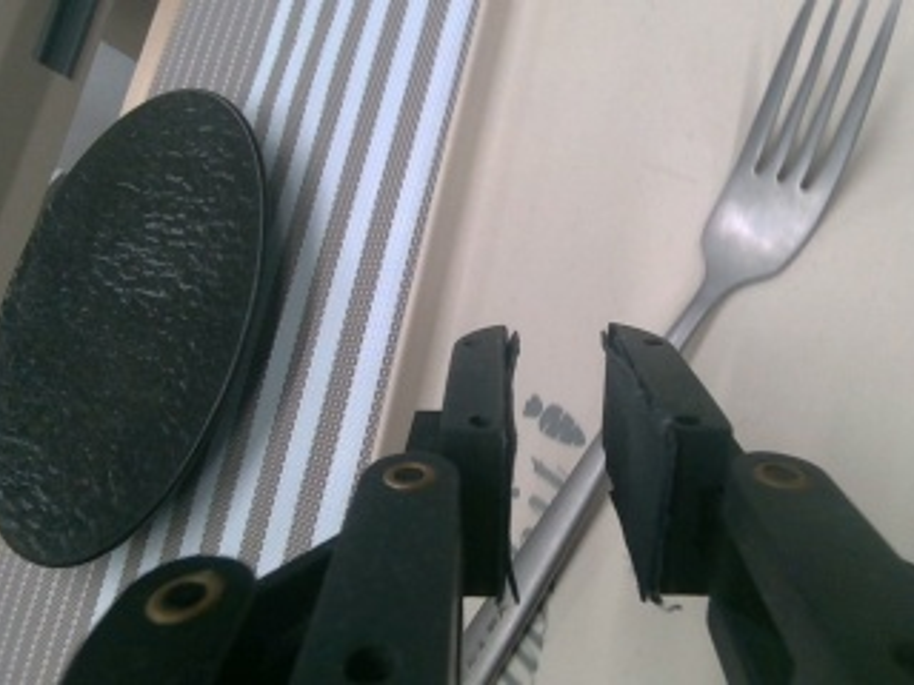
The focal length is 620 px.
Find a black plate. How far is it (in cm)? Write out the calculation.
Position in the image: (124, 321)
Edge pixels: (42, 564), (199, 92)
Apparent size = √((199 − 42)² + (564 − 92)²) = 497 px
Real size ≈ 20.2 cm
Depth = focal length × real size / apparent size = 620 × 20.2 / 497 = 25.2 cm
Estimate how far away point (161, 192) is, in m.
0.29
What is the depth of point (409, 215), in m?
0.21
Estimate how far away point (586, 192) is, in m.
0.17
